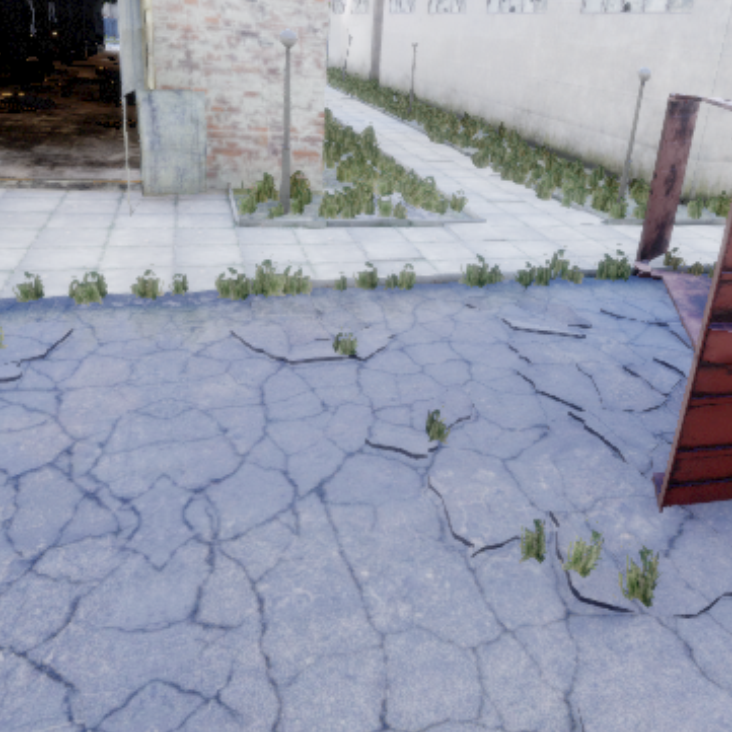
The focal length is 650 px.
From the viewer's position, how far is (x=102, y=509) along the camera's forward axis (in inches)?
212

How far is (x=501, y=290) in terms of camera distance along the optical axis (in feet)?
31.9

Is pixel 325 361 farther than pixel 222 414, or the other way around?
pixel 325 361

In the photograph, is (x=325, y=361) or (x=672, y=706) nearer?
(x=672, y=706)

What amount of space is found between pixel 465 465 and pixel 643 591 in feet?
5.96

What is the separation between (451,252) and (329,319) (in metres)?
3.77

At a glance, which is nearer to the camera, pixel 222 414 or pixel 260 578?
pixel 260 578

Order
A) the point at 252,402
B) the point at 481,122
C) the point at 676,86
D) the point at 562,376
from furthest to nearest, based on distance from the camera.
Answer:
the point at 481,122, the point at 676,86, the point at 562,376, the point at 252,402

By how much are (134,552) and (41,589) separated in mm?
557

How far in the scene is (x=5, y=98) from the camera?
72.2 feet

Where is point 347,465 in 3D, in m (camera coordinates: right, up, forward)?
(-0.12, -0.82, 5.93)

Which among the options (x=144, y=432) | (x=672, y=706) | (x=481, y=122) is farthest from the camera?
(x=481, y=122)

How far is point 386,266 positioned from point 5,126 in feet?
46.2

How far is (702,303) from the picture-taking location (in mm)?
9462

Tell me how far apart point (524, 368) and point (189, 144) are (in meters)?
8.65

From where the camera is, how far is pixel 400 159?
1933cm

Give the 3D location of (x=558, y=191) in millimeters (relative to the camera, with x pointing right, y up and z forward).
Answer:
(5275, 4762, 16721)

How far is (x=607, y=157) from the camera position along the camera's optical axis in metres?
19.3

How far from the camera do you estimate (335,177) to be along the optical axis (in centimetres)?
1632

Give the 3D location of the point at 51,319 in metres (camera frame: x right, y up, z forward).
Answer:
(-3.65, 0.62, 8.24)

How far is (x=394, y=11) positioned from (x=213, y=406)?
40042 mm

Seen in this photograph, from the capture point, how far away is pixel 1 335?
741 centimetres

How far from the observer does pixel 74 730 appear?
3944 millimetres
